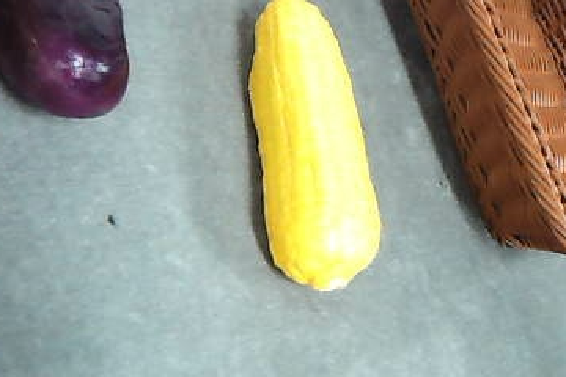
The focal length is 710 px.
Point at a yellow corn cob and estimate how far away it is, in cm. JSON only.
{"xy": [321, 214], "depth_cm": 27.3}
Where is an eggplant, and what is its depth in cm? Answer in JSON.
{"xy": [49, 29], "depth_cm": 22.1}
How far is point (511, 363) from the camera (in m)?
0.379
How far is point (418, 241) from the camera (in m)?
0.360
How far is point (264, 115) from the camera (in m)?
0.296
